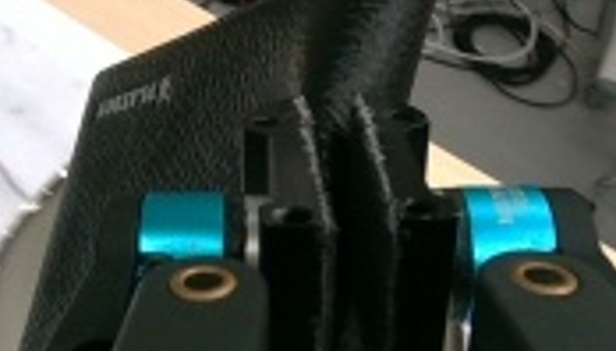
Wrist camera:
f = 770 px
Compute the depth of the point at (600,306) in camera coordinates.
Around 7.2 centimeters
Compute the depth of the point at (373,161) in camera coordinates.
Around 9.7 centimeters
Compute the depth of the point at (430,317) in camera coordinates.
Around 9.0 centimeters
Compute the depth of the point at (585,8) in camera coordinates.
Around 167.8 centimeters
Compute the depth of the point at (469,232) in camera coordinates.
Around 9.1 centimeters
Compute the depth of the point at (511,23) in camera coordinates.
Around 156.4 centimeters
